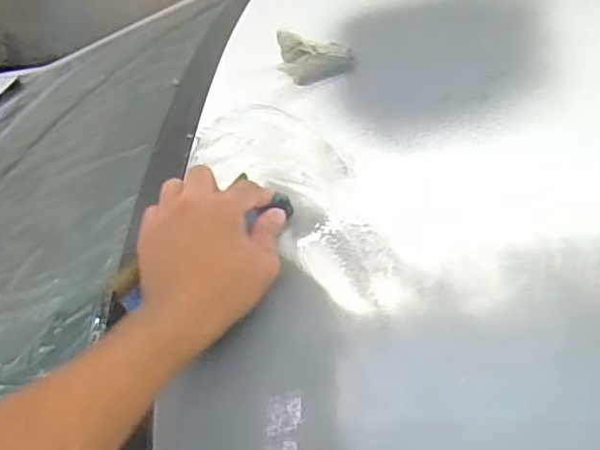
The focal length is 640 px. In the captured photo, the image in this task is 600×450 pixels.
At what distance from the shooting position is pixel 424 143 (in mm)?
536

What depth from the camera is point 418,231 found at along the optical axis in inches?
18.44

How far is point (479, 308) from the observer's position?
0.41 meters

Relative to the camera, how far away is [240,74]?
2.386 feet

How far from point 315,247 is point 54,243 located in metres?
0.30

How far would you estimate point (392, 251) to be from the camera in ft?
1.52

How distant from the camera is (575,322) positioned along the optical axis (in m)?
0.38

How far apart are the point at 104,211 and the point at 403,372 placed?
0.37 m

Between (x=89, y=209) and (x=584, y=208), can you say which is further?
(x=89, y=209)

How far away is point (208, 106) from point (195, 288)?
1.120 ft

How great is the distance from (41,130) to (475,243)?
114.9cm

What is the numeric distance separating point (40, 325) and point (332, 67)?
14.50 inches

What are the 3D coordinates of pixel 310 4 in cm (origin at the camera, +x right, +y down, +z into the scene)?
(1.3, -28.1, 82.0)

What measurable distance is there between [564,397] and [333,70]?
0.39m

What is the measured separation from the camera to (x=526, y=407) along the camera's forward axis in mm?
360

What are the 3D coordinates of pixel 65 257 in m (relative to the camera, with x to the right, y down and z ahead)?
(-0.228, 0.031, 0.619)

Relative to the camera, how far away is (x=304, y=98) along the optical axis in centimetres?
64.0

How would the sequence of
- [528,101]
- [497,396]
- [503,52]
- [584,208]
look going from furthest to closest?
[503,52] → [528,101] → [584,208] → [497,396]

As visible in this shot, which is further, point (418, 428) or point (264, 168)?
point (264, 168)

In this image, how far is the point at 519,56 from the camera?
594 millimetres

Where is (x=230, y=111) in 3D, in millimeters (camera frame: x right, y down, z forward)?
(-73, -119, 673)

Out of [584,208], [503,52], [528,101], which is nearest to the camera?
[584,208]

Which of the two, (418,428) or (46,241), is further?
(46,241)
